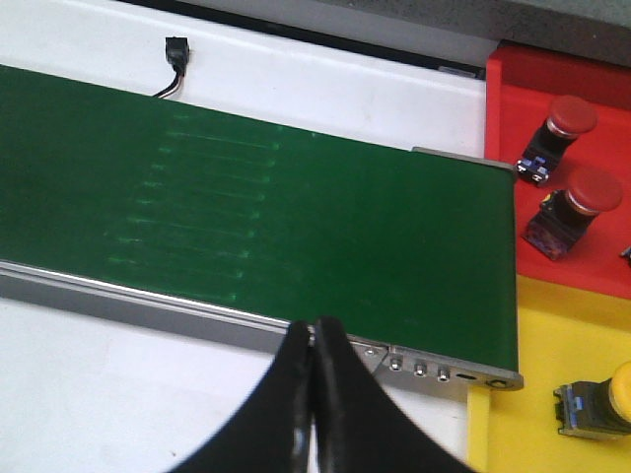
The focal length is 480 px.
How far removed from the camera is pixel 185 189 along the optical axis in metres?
0.325

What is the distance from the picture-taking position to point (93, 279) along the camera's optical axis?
28.9cm

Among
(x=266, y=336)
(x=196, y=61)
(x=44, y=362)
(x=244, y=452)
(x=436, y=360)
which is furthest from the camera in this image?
(x=196, y=61)

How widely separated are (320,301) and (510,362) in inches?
4.55

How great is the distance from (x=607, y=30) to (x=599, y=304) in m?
0.238

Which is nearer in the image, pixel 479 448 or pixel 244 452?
pixel 244 452

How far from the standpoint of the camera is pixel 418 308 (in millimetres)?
297

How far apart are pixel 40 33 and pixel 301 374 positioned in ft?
1.734

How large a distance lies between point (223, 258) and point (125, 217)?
6.9 cm

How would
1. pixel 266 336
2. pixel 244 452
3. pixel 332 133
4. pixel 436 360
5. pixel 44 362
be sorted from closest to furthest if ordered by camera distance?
pixel 244 452, pixel 436 360, pixel 266 336, pixel 44 362, pixel 332 133

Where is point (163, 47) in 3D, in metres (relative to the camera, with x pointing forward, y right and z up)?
(0.489, -0.149, 0.178)

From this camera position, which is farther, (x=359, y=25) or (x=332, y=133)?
(x=359, y=25)

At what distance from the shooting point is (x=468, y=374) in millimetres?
287

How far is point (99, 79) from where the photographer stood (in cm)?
46.2

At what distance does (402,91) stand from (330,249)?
9.50 inches

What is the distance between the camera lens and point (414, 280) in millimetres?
307

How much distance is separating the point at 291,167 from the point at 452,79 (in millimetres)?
247

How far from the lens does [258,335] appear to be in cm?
30.6

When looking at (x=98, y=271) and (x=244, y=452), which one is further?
(x=98, y=271)

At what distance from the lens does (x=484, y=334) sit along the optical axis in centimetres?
29.2

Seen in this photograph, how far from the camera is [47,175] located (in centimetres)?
32.1

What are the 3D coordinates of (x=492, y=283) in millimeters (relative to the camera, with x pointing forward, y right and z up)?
(310, 114, -37)

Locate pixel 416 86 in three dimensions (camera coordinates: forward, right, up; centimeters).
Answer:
(49.1, 10.5, 14.0)
